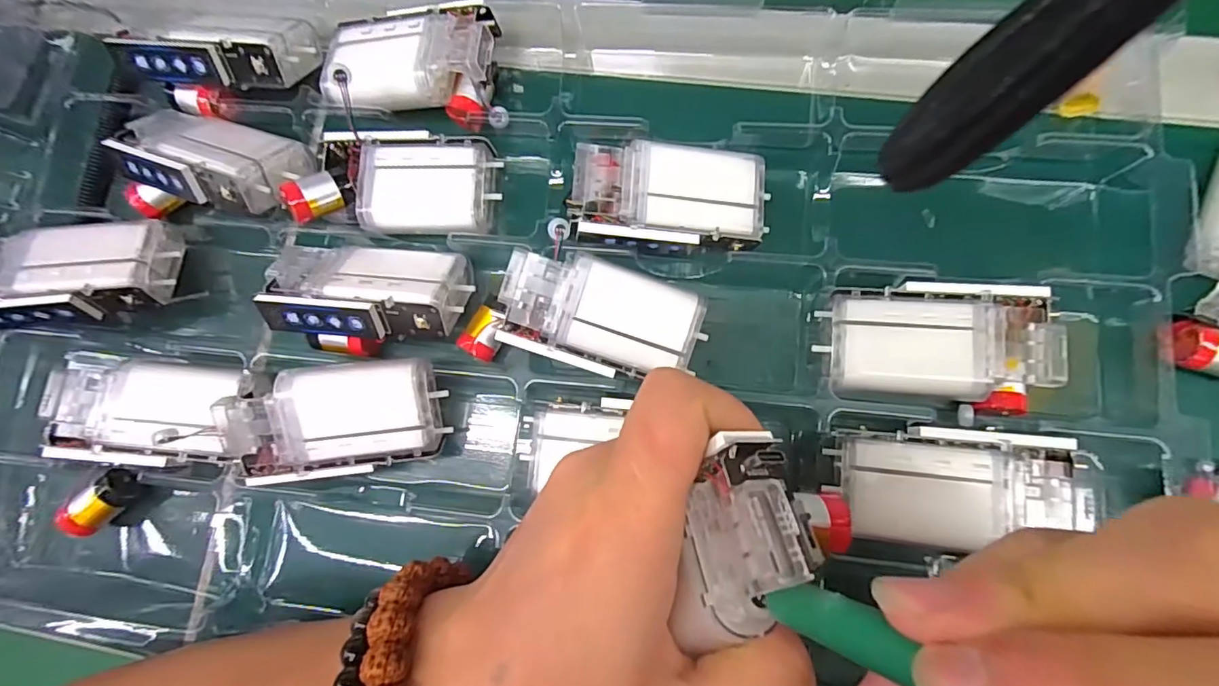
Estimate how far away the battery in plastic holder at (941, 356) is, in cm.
20.9
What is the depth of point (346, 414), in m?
0.202
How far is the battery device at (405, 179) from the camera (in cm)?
23.2
